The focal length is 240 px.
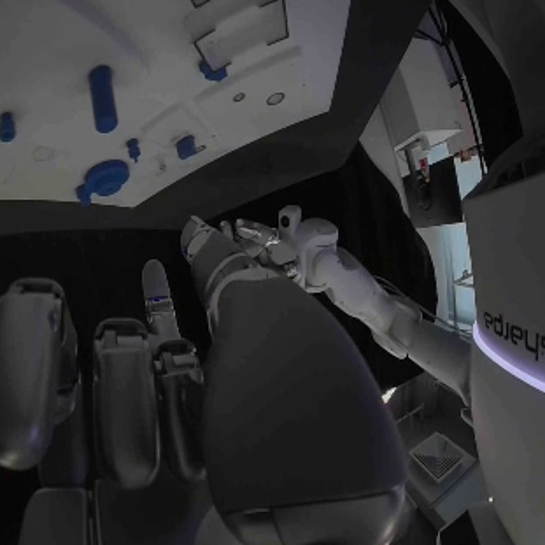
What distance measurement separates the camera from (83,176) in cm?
23.0

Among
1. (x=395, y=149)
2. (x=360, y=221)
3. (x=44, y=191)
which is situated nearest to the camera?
(x=44, y=191)

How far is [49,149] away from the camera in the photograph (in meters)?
0.15

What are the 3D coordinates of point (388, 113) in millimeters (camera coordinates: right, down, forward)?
(881, -933, 1558)

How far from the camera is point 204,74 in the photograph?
183mm

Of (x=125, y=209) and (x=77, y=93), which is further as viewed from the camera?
(x=125, y=209)

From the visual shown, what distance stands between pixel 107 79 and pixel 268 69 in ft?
0.50

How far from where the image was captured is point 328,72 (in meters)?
0.26

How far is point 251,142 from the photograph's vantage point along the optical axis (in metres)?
0.39

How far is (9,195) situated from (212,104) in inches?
10.02

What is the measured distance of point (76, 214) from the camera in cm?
31.3

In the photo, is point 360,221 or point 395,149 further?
point 395,149

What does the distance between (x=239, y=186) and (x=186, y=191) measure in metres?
0.16

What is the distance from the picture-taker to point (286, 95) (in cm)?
27.1

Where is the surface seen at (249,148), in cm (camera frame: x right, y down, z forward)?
(-3.4, -18.0, 40.9)

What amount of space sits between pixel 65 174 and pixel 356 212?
1278mm

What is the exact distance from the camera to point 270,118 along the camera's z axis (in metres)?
0.32

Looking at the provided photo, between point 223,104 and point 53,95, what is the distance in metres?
0.18

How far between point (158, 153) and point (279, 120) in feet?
0.59

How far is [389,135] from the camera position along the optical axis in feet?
5.31

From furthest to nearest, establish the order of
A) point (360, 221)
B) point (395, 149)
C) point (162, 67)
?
point (395, 149) → point (360, 221) → point (162, 67)

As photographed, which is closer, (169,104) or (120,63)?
(120,63)

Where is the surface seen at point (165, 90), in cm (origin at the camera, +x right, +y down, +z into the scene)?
(-9.1, -14.2, 18.6)
